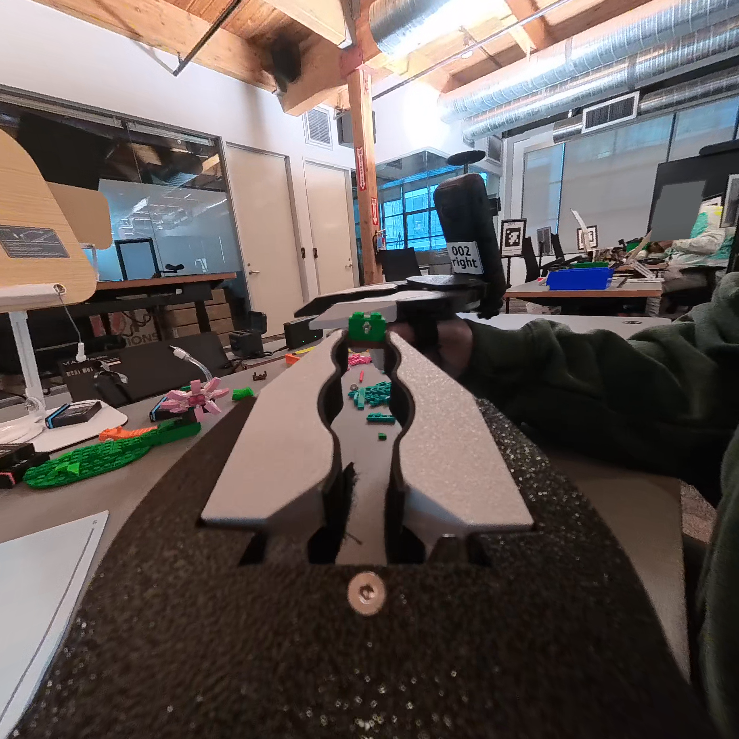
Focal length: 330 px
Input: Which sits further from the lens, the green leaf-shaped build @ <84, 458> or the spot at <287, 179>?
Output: spot at <287, 179>
